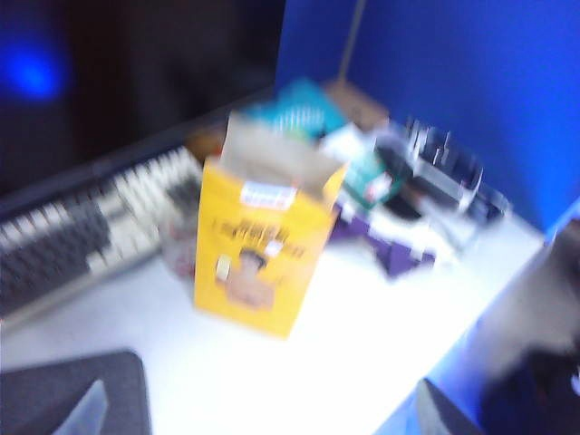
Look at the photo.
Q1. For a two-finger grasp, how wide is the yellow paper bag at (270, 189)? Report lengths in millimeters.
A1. Approx. 145 millimeters

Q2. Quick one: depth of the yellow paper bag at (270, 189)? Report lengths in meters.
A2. Approx. 0.423 meters

